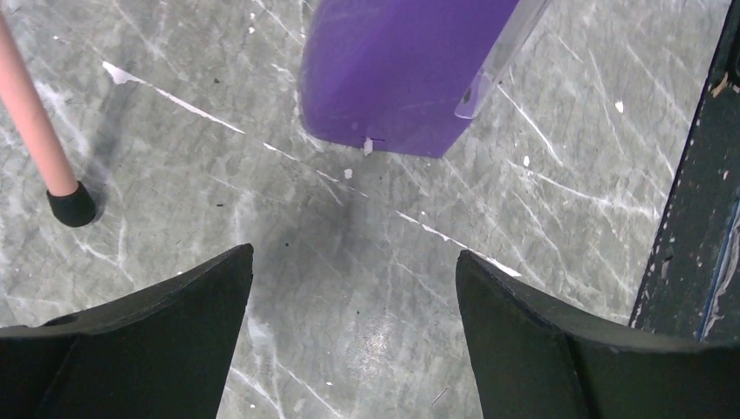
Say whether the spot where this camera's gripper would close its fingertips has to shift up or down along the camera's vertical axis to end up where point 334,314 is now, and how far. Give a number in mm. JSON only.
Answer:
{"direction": "down", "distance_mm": 52}

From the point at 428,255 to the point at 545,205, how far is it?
106 mm

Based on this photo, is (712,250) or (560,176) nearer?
(560,176)

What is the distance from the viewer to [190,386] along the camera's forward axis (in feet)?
0.324

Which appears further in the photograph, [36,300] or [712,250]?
[712,250]

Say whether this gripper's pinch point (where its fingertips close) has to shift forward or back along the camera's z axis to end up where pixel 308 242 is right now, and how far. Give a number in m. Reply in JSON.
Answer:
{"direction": "forward", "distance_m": 0.107}

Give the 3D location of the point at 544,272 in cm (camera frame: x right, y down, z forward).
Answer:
(13.6, 4.7, 29.0)

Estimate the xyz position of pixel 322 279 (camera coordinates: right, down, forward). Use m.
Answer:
(-0.032, 0.046, 0.256)

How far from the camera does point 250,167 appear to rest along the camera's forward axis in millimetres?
254

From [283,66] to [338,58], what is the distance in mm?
92

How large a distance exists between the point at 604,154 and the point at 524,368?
29.2 cm

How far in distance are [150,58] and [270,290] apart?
17.3 cm

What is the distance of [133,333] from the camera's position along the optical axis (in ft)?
0.242

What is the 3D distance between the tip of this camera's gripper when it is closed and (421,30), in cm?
9.8

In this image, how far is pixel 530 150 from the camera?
0.299 m

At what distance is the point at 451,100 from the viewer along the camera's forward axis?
20.2 cm

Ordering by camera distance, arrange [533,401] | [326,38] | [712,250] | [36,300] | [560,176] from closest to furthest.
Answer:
[533,401] < [326,38] < [36,300] < [560,176] < [712,250]

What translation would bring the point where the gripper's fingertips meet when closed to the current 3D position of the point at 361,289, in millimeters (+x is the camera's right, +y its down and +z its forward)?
(1, 36, 111)

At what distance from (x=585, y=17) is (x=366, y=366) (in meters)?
0.339

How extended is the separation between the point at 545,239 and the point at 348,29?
0.217m

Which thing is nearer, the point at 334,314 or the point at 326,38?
the point at 326,38

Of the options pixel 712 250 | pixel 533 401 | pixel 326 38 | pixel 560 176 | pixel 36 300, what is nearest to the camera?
pixel 533 401

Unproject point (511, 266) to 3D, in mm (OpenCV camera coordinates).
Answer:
(108, 42, 285)

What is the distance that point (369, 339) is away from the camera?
0.847 ft

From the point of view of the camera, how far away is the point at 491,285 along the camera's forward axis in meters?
0.107

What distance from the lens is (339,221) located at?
0.262 metres

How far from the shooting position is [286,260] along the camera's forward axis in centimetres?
25.3
